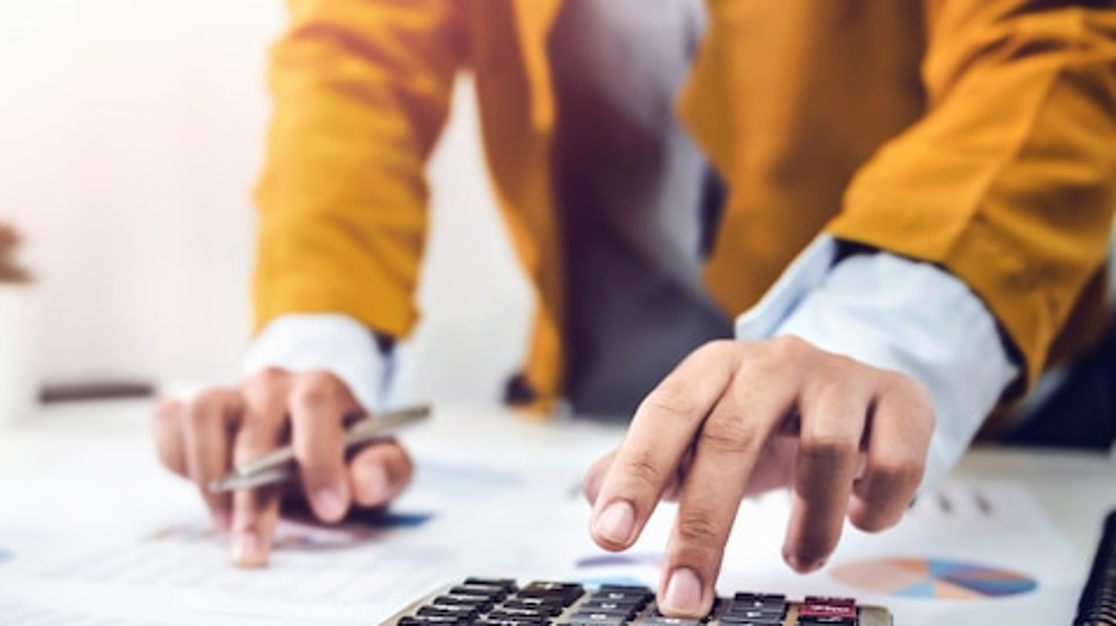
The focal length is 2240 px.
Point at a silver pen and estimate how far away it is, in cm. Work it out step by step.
Pixel: (286, 455)
Opposite edges: (209, 490), (430, 406)
Size in the image = √((430 - 209)² + (490 - 406)²) = 236 px
Real size ≈ 9.0 cm
Depth = focal length · real size / size in the image = 2240 · 9.0 / 236 = 85.4 cm
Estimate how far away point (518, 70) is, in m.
1.17
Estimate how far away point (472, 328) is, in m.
1.53
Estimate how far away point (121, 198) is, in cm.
159.4
